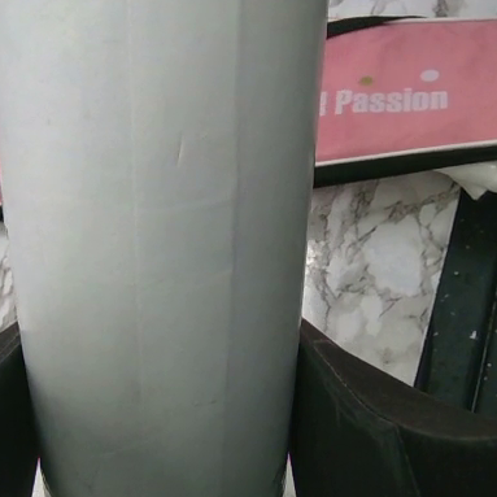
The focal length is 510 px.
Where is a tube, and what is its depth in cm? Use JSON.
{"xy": [158, 238], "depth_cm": 7.8}
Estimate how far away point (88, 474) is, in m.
0.096
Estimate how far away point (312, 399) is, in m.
0.106
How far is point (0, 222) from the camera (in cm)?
45.2
